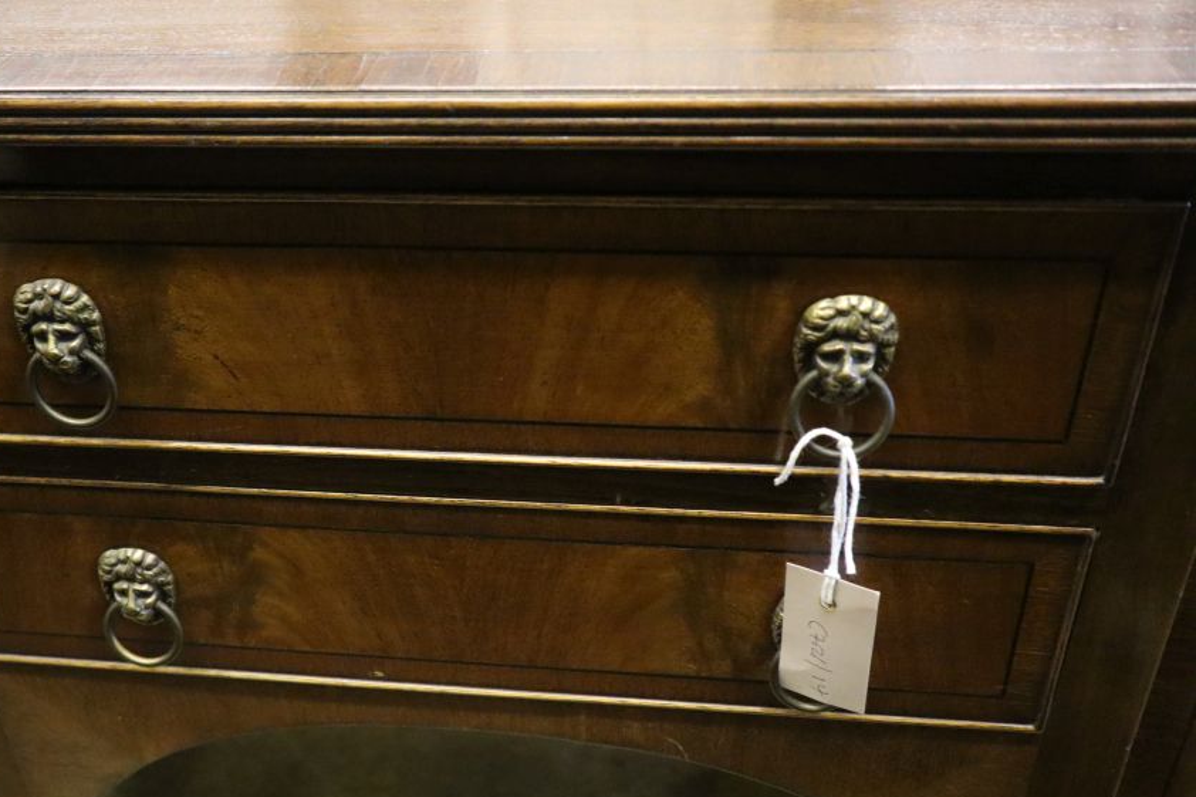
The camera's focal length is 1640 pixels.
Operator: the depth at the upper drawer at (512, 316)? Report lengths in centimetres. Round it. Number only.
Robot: 71
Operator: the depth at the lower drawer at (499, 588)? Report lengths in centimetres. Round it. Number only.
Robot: 79
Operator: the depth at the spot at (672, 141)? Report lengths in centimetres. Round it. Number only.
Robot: 65
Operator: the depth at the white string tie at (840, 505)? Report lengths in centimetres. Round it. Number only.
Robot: 71
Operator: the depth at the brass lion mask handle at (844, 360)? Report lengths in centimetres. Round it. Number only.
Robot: 68
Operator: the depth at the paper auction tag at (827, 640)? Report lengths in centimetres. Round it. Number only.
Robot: 75
